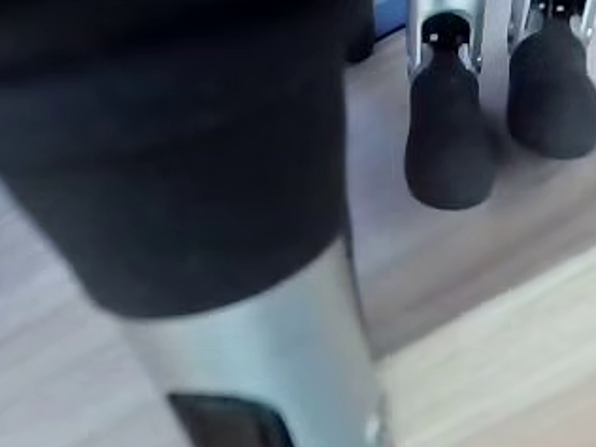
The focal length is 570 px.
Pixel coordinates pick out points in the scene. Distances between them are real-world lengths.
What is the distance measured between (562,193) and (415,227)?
26mm

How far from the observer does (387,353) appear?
0.265 feet

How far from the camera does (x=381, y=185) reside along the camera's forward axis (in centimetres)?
12.2

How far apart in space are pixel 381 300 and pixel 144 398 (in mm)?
47

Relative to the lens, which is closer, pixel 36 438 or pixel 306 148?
pixel 306 148

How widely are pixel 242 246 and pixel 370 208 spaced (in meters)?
0.065

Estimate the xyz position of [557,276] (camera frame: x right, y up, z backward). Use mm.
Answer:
(37, -8, -78)

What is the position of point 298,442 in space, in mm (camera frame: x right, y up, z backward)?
(0, -25, -67)

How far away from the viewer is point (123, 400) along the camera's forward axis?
109mm

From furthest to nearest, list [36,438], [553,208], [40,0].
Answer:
[36,438]
[553,208]
[40,0]

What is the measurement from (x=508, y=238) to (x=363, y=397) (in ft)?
0.117

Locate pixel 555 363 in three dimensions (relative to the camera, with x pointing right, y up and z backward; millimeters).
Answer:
(41, -22, -88)

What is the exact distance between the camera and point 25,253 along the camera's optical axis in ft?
0.654

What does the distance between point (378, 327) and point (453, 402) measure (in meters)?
0.018

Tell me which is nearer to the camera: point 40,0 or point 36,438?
point 40,0

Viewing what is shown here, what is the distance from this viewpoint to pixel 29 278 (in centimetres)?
18.0

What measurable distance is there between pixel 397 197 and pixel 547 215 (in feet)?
0.112

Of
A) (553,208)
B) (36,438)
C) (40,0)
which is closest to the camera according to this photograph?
(40,0)

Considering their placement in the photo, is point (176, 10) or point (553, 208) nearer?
point (176, 10)

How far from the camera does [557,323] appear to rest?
0.271 feet

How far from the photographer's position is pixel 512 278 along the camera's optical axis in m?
0.080

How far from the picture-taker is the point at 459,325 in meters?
0.080

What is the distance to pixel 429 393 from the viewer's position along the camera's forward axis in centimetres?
8.6
